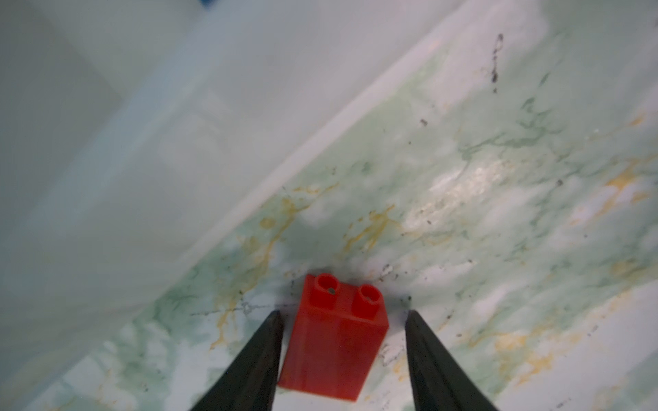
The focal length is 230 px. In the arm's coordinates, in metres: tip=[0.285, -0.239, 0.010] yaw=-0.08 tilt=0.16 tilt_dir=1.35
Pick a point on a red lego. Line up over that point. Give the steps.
Red lego: at (341, 321)
Going straight down, the gripper lands at: (340, 324)
Error right in the picture ≈ 0.000 m
Error up in the picture ≈ 0.013 m
Picture right, in the arm's axes = (cos(yaw), sin(yaw)) = (cos(-0.08), sin(-0.08)) = (0.997, -0.080)
Picture up, in the arm's axes = (-sin(yaw), cos(yaw)) = (0.080, 0.997)
Move = error right × picture right + error up × picture up = 0.000 × (0.997, -0.080) + 0.013 × (0.080, 0.997) = (0.001, 0.013) m
Target = tip + move = (0.285, -0.239) + (0.001, 0.013) = (0.286, -0.226) m
Distance to move = √(0.001² + 0.013²) = 0.013 m
Already lined up (within 0.02 m)? 0.013 < 0.02, so yes
